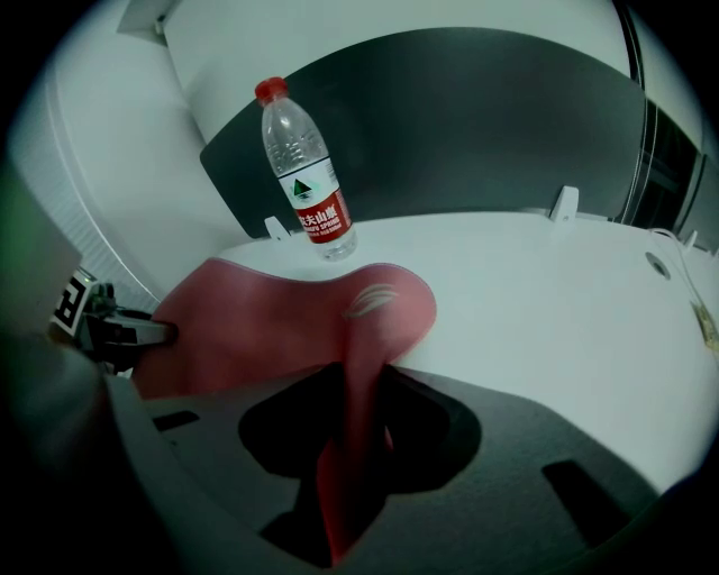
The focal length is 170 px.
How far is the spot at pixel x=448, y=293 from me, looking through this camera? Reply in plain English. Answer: The spot at pixel x=448, y=293 sits about 6.0 inches away.
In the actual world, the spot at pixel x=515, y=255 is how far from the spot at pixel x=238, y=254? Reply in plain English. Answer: Just about 21.9 inches.
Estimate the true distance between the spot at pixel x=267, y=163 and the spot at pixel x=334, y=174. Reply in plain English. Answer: It comes to 6.1 inches.
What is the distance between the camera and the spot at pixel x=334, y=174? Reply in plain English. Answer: About 6.7 inches from the camera.
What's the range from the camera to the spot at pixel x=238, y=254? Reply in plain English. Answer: Around 15.3 inches.
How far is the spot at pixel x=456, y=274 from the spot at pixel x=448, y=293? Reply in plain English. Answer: Just about 1.0 inches.
